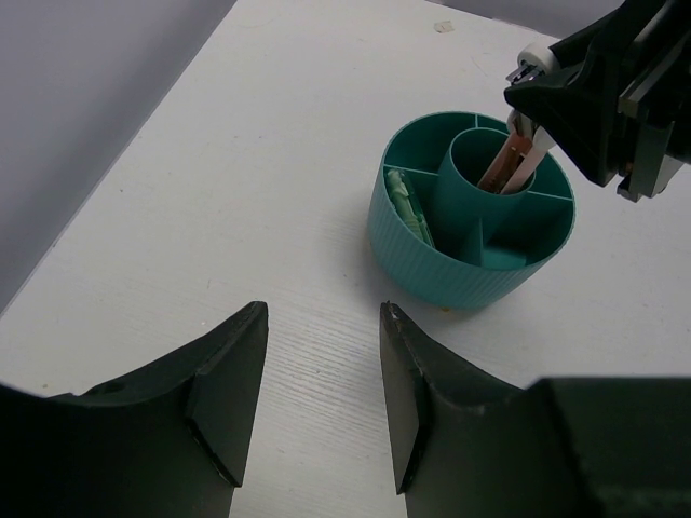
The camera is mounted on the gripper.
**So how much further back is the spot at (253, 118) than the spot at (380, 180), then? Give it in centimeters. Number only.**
14.2

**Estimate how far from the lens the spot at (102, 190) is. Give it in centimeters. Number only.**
38.6

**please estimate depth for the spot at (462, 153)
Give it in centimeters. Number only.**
31.3

